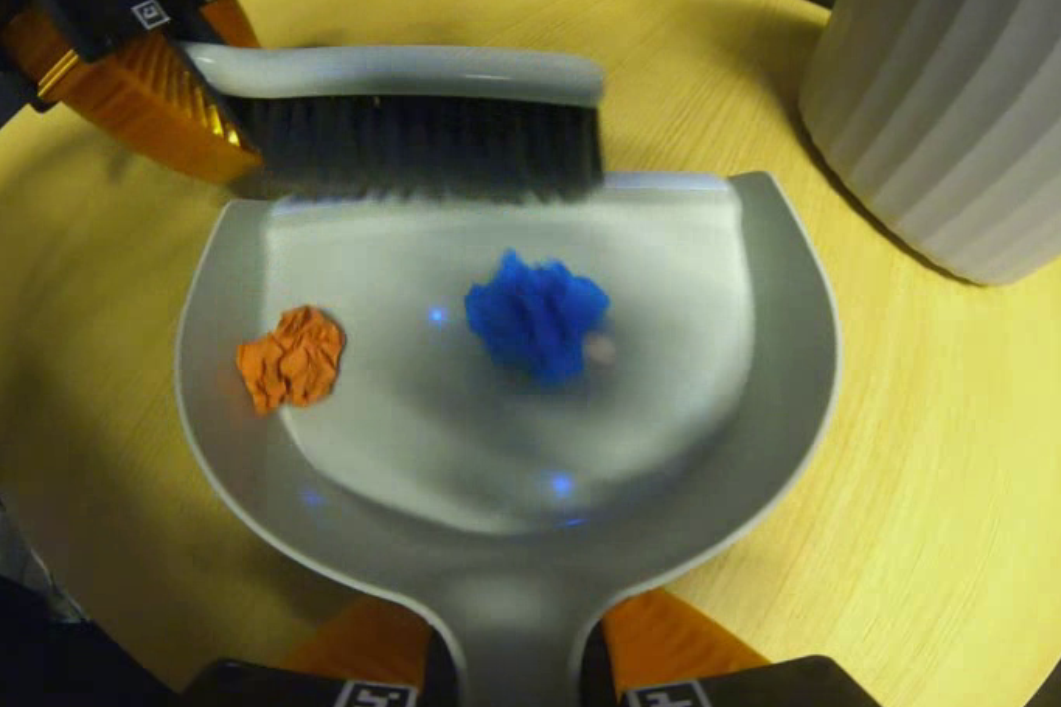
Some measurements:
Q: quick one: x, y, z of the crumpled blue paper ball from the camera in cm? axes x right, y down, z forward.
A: [0.6, -1.2, 15.5]
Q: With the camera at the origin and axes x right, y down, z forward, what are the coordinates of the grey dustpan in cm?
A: [-0.1, 4.4, 14.5]
